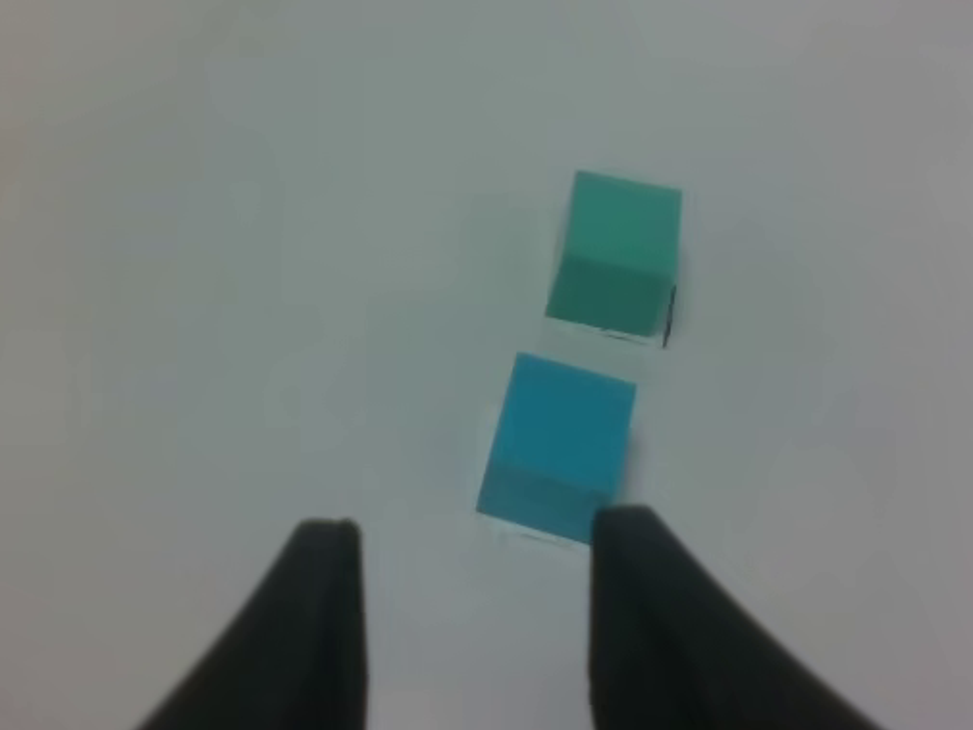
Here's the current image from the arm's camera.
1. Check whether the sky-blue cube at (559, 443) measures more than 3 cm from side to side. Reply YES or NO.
YES
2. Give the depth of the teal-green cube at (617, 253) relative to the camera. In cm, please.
40.5
